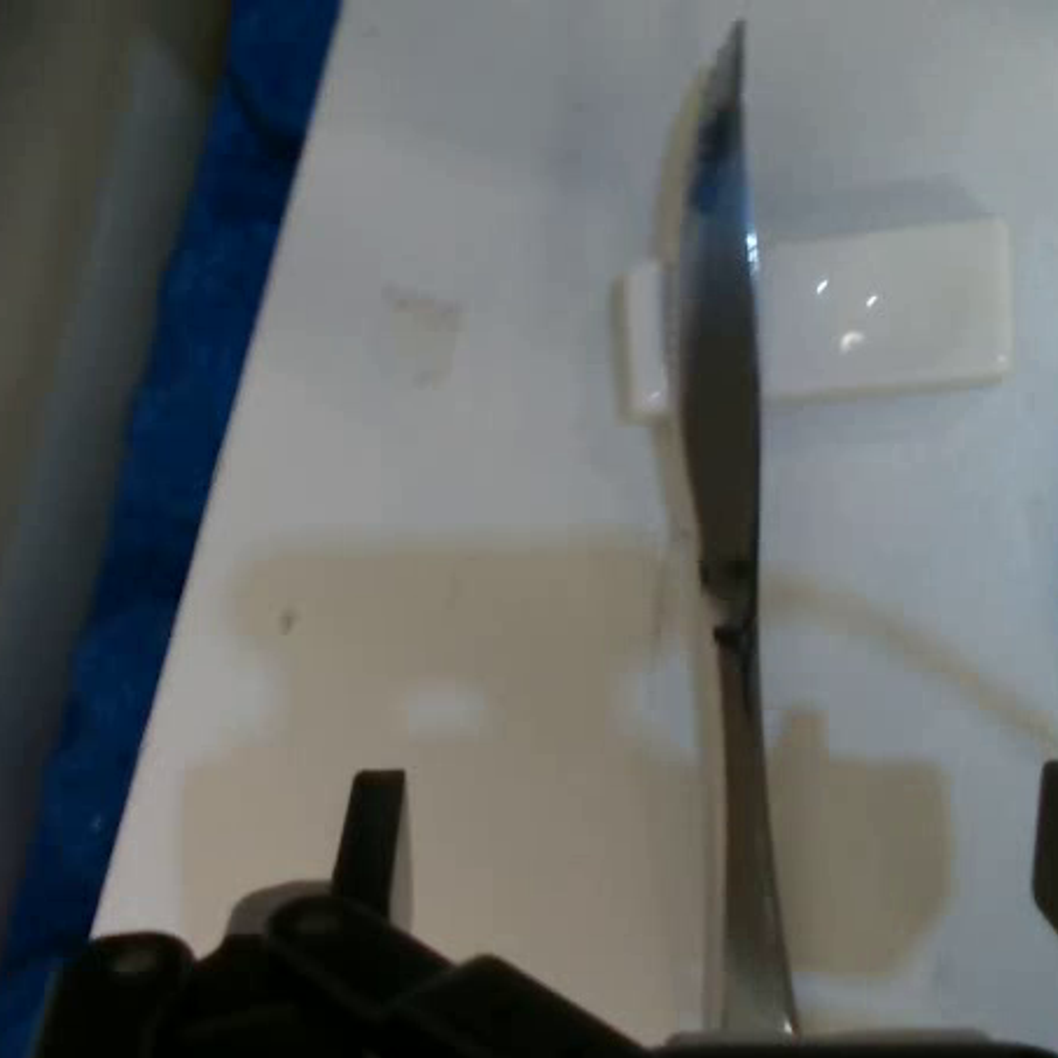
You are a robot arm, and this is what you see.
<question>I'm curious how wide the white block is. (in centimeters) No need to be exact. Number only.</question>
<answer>3</answer>
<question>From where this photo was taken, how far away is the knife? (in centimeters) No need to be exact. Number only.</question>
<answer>29</answer>
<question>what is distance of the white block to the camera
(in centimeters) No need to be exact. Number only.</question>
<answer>28</answer>
